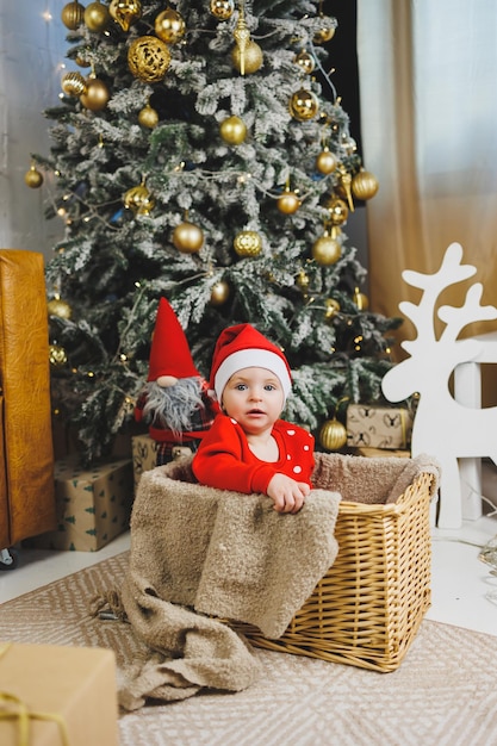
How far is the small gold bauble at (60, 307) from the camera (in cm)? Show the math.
Edges: (47, 309), (71, 309)
Actual size ≈ 6.7 cm
Apparent size = 71 - 47 = 24 px
Focal length ≈ 710 px
Distance from the camera = focal length * actual size / apparent size = 710 * 6.7 / 24 = 198.2 cm
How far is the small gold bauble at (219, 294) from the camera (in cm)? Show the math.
Edges: (220, 281), (220, 305)
Actual size ≈ 6.5 cm
Apparent size = 305 - 281 = 24 px
Distance from the camera = focal length * actual size / apparent size = 710 * 6.5 / 24 = 192.3 cm
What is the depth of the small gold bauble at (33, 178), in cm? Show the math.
Edges: (33, 164), (33, 189)
Actual size ≈ 7.6 cm
Apparent size = 189 - 164 = 25 px
Distance from the camera = focal length * actual size / apparent size = 710 * 7.6 / 25 = 215.8 cm
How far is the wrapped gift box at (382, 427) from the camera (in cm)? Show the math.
Edges: (345, 427), (411, 427)
Actual size ≈ 17.5 cm
Apparent size = 411 - 345 = 66 px
Distance from the camera = focal length * actual size / apparent size = 710 * 17.5 / 66 = 188.3 cm
